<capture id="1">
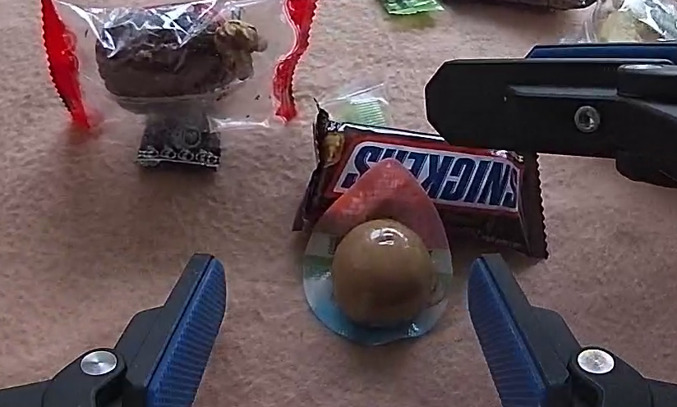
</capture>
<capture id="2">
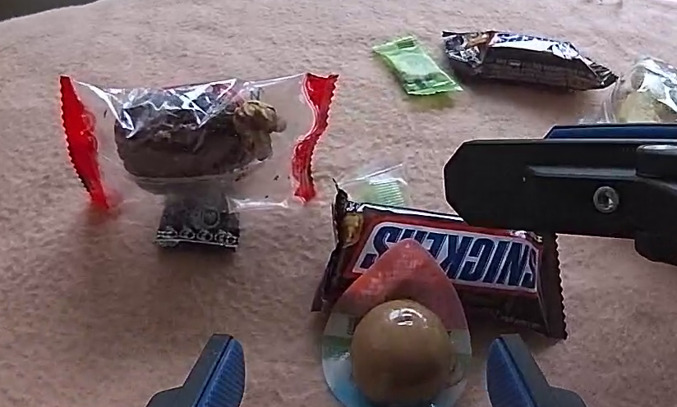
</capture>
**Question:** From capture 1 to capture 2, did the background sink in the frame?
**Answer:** yes

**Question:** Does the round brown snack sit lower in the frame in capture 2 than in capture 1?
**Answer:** yes

